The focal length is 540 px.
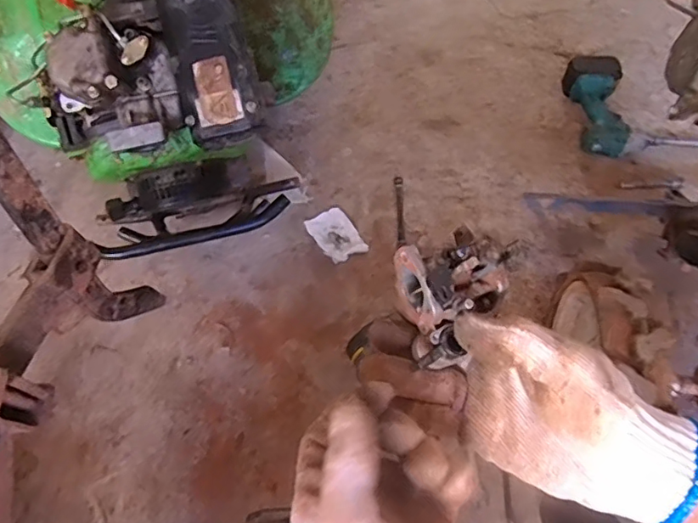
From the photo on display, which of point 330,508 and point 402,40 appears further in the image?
point 402,40

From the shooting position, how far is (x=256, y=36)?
101.8cm

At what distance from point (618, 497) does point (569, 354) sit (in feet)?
0.28

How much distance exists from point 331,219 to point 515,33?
2.855ft

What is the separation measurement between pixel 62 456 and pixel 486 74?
4.153 feet

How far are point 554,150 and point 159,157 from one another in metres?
0.87

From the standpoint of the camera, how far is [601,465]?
0.954 ft

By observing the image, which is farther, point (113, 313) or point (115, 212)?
point (115, 212)

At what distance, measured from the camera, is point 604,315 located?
627mm

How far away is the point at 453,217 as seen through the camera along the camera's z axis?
3.590ft

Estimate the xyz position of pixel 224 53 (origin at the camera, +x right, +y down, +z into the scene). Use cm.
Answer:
(-16.1, -26.9, 69.6)

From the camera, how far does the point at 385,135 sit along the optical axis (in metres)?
1.26

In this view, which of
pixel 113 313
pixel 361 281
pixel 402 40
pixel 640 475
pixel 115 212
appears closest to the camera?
pixel 640 475

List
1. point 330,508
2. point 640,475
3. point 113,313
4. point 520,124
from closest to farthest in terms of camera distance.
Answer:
point 330,508
point 640,475
point 113,313
point 520,124

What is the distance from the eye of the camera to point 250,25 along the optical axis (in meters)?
1.00

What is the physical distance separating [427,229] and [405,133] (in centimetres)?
29.8

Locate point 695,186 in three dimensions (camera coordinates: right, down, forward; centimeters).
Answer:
(71.5, -15.5, 111.1)

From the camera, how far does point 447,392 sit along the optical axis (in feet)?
1.10

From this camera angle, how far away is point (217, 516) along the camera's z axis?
0.82 m

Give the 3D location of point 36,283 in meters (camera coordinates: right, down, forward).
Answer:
(-0.321, 0.022, 0.552)

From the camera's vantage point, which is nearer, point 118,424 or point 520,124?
point 118,424

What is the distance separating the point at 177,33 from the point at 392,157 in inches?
24.64

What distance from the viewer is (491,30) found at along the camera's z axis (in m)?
1.54
